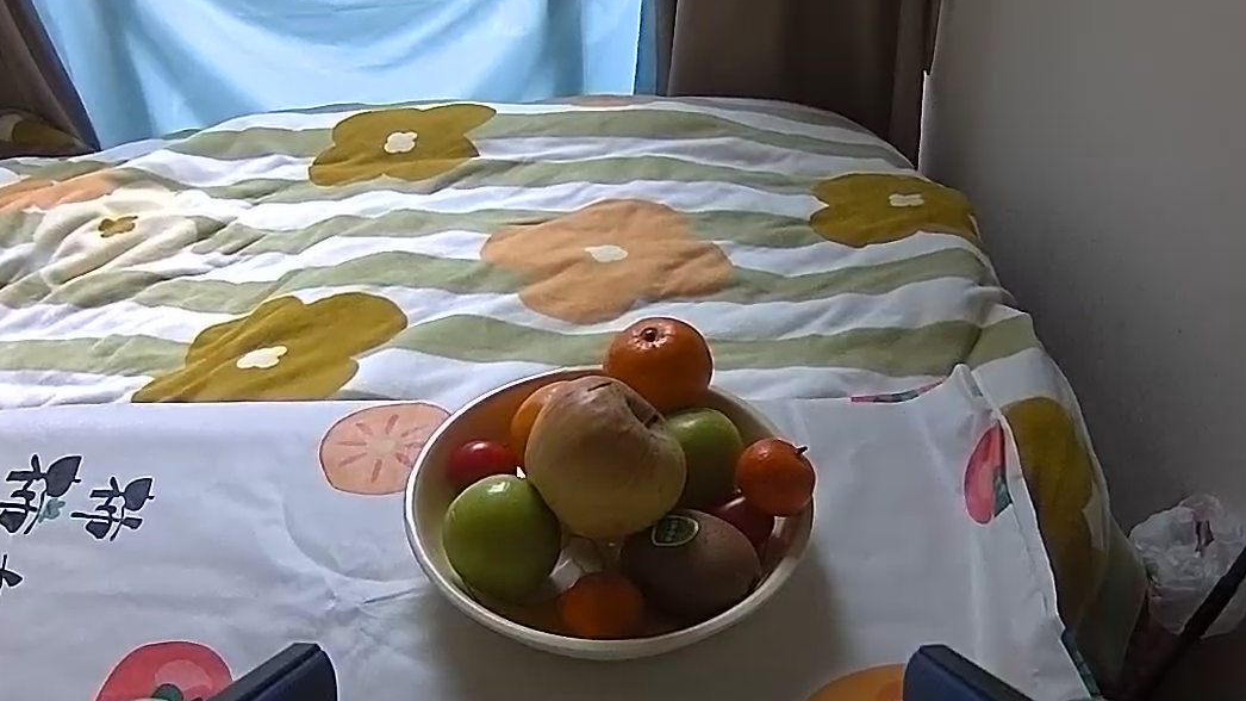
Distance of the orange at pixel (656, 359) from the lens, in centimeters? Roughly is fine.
46 centimeters
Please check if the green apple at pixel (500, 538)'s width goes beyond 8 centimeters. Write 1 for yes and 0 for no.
0
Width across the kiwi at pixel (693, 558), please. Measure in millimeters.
51 millimeters
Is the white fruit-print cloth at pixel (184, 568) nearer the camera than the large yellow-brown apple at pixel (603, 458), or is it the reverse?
the large yellow-brown apple
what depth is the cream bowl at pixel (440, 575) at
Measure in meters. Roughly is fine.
0.39 meters
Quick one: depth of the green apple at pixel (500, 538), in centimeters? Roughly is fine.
39 centimeters
